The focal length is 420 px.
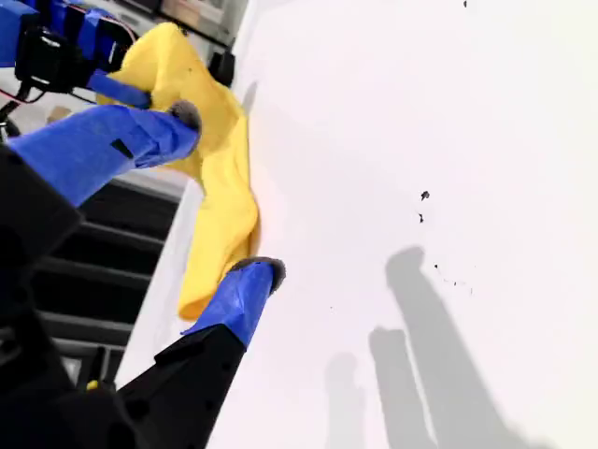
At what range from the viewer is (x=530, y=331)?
0.104 m

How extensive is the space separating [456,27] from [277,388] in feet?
0.562

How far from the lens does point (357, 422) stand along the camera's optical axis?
15.2 centimetres

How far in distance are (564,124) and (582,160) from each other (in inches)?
0.44

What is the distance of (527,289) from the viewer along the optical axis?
10.7 centimetres

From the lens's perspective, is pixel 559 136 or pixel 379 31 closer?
pixel 559 136

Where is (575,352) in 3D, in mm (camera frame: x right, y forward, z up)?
(61, 94, -29)

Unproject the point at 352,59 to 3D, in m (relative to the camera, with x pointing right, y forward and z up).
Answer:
(0.024, 0.202, 0.078)

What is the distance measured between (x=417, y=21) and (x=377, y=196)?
0.228 ft

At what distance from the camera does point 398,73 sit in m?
0.169

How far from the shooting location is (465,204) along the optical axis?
0.422 feet

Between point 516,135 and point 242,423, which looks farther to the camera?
point 242,423

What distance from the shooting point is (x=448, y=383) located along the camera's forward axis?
0.123 metres

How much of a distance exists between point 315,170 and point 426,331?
10.7 centimetres

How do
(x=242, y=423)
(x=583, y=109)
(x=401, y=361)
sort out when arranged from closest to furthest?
1. (x=583, y=109)
2. (x=401, y=361)
3. (x=242, y=423)

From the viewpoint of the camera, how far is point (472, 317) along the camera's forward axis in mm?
120

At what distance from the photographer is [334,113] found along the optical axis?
0.682 ft
